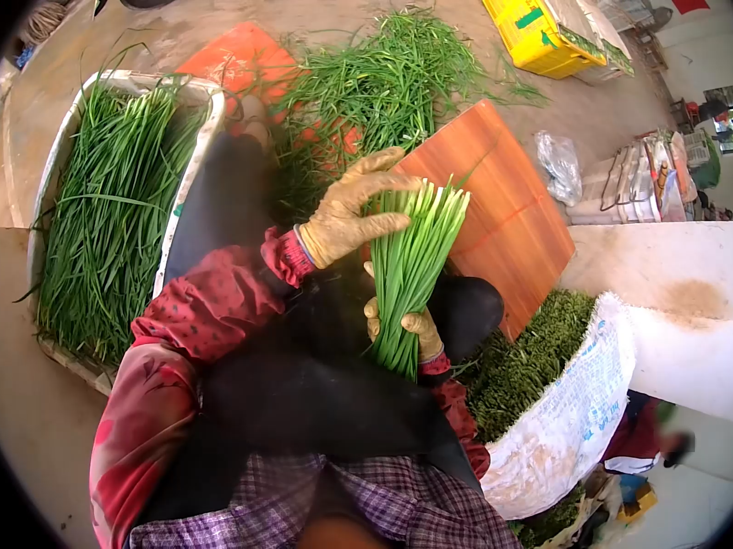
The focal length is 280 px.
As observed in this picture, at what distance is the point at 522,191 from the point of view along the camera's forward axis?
63.0cm

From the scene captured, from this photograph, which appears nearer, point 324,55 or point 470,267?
point 470,267

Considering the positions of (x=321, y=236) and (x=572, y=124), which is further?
(x=572, y=124)

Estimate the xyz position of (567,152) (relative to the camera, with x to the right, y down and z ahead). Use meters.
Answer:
(0.845, -0.509, 0.881)

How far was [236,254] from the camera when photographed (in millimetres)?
285

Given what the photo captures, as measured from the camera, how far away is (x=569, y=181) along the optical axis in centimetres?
91.6

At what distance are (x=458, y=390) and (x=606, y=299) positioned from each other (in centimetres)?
57.4

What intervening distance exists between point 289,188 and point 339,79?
37.5 cm

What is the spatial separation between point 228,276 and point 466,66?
3.943 ft

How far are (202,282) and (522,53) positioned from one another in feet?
5.08

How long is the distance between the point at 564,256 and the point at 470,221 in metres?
0.39

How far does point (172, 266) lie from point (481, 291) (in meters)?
0.52

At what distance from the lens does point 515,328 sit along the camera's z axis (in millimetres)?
668

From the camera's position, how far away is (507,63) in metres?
0.94

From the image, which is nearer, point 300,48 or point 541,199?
point 541,199

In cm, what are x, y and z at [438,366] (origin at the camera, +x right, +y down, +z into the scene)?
(10.6, 13.9, 39.7)

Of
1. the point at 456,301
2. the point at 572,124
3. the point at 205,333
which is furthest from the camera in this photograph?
the point at 572,124

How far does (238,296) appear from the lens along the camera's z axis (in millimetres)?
273

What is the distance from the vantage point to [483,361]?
82.0cm

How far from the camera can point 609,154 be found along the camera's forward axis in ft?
3.90

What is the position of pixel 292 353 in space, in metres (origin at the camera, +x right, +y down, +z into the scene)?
(-0.080, 0.085, 0.286)

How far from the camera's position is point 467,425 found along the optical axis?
0.39 m

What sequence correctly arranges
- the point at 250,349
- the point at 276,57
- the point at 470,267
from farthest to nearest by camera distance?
the point at 276,57 > the point at 470,267 > the point at 250,349
